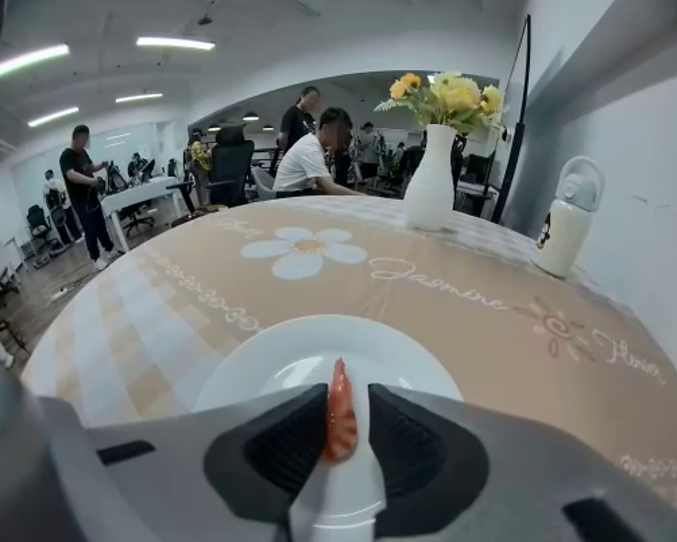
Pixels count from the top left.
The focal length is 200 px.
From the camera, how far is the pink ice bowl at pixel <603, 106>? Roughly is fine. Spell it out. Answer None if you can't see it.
None
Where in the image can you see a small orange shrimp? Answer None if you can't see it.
<337, 411>
